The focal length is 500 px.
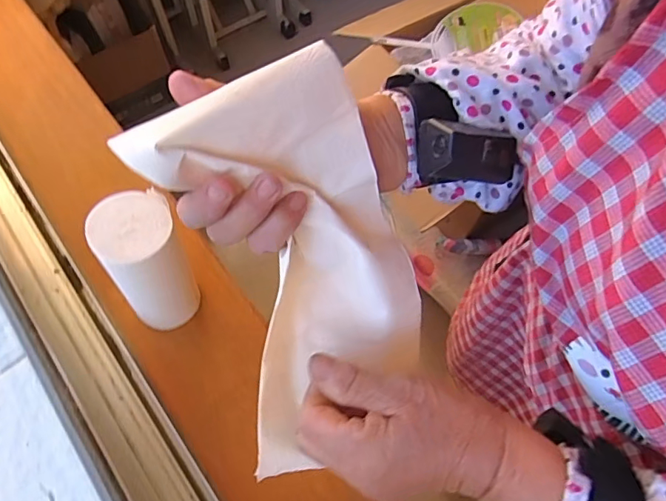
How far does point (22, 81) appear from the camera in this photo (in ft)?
1.983

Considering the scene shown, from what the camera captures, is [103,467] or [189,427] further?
[189,427]

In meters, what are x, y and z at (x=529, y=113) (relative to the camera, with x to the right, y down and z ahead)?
(0.133, -0.092, 0.339)

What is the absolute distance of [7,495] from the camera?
42.2cm

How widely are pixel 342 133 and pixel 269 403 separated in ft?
0.598

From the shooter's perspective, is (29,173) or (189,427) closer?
(189,427)

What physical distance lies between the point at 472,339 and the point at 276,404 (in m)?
0.360

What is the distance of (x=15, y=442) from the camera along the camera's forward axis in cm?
44.0

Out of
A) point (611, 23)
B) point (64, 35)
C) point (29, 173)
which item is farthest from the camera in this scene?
point (64, 35)

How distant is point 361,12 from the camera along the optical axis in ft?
7.250

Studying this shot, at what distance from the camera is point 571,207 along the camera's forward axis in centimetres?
27.9

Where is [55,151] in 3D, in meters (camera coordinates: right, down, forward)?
(-0.314, -0.112, 0.566)

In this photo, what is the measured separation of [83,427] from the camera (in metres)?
0.362

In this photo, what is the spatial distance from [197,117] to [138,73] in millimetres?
1541

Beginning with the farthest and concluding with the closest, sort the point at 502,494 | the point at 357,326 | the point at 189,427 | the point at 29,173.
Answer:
the point at 29,173 → the point at 189,427 → the point at 357,326 → the point at 502,494

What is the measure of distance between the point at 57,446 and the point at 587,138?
1.545 ft

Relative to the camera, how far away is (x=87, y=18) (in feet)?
4.748

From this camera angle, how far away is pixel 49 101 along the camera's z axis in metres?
0.595

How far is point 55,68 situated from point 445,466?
0.655 meters

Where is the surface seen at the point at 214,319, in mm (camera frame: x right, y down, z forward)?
(-111, 65, 471)

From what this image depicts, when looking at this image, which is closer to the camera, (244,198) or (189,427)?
(244,198)

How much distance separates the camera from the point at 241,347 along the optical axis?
1.503 ft

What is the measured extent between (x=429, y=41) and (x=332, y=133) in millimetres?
794
